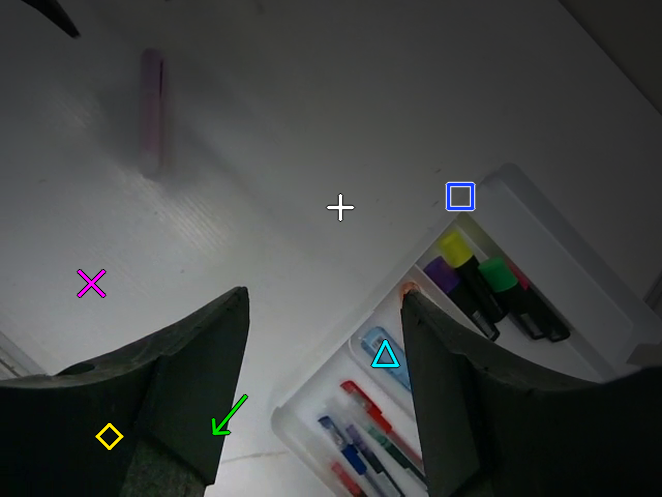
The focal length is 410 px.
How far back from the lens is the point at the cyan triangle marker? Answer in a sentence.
Along the camera's viewing axis, the point at the cyan triangle marker is 386 mm out.
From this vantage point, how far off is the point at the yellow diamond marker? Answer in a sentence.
The estimated depth of the point at the yellow diamond marker from the camera is 61 mm.
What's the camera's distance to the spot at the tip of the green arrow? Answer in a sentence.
From the lens, the spot at the tip of the green arrow is about 111 mm away.
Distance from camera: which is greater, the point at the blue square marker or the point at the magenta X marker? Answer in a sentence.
Comparing the point at the magenta X marker and the point at the blue square marker, the more distant object is the point at the blue square marker.
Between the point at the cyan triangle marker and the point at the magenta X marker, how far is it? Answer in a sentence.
The actual distance between the point at the magenta X marker and the point at the cyan triangle marker is close to 274 mm.
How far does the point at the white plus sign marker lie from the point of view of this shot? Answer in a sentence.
Seen from the camera, the point at the white plus sign marker lies at a depth of 415 mm.
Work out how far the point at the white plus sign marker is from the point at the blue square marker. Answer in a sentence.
Measured point to point, the point at the white plus sign marker and the point at the blue square marker are 136 mm apart.
